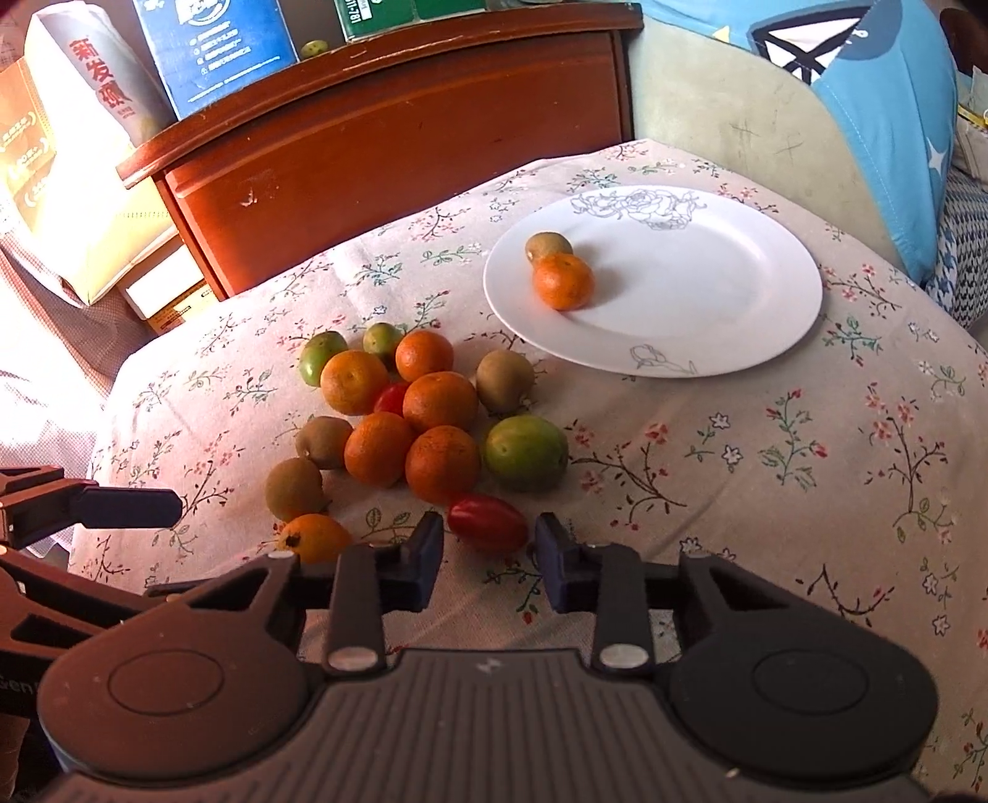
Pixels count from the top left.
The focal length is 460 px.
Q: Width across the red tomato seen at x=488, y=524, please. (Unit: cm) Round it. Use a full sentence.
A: The physical width of the red tomato seen at x=488, y=524 comes out to 2 centimetres.
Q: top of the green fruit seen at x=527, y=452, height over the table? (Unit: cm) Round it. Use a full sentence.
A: Measured up from the table, the highest point of the green fruit seen at x=527, y=452 is at 2 centimetres.
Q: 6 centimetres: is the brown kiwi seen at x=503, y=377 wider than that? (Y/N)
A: N
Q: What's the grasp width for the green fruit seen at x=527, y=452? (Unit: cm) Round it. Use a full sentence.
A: The width of the green fruit seen at x=527, y=452 is 3 centimetres.
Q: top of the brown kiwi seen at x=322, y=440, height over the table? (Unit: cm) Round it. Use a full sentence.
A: Measured up from the table, the highest point of the brown kiwi seen at x=322, y=440 is at 2 centimetres.
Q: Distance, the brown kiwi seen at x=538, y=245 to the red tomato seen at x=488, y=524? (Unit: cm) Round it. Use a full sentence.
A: distance from the brown kiwi seen at x=538, y=245 to the red tomato seen at x=488, y=524 is roughly 17 centimetres
